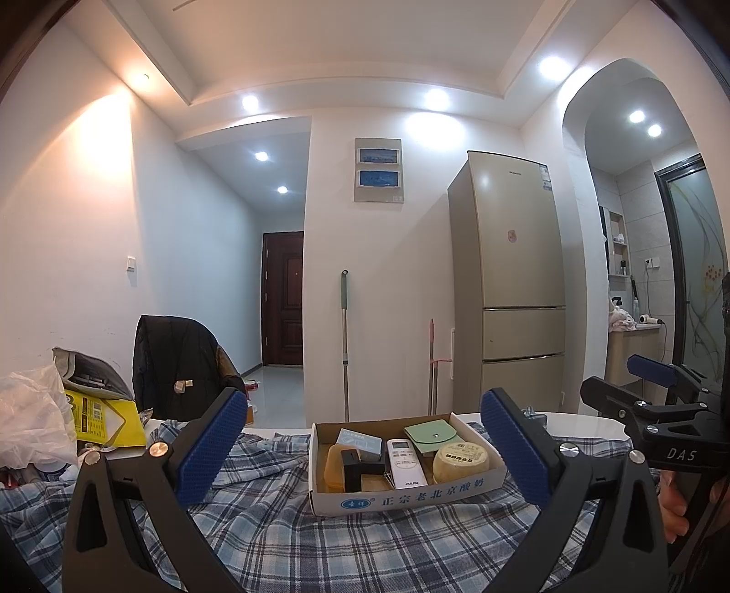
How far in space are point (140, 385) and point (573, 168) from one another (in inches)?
112.29

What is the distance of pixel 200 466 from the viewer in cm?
6.9

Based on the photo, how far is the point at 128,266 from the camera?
1.420m

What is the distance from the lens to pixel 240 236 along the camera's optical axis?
3.507 m

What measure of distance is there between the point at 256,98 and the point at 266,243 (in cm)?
300.0

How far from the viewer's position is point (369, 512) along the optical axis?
9.72 inches

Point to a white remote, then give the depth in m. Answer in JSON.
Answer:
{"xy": [406, 463], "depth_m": 0.340}

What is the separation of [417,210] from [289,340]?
10.564 feet

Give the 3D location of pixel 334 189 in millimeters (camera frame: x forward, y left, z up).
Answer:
(1725, 202, 781)

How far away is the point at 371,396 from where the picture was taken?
1683mm

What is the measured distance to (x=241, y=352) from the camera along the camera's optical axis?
354.9 centimetres

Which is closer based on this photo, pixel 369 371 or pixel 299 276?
pixel 369 371

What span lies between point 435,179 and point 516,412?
1927 millimetres

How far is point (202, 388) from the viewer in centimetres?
120.3

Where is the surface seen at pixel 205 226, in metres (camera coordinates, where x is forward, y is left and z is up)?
(2.554, 1.691, 0.864)

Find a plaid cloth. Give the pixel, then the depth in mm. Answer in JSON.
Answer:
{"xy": [282, 538], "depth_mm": 198}

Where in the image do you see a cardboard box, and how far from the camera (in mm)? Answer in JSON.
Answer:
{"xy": [401, 494], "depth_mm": 252}

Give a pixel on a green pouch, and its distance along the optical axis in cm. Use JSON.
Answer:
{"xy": [433, 435], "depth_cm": 38.6}

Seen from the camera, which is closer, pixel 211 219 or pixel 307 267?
pixel 307 267

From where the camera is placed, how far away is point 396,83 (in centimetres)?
146.5

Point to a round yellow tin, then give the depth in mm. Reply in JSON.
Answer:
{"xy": [460, 461], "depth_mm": 283}

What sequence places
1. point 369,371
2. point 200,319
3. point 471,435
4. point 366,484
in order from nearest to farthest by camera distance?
point 366,484 < point 471,435 < point 369,371 < point 200,319
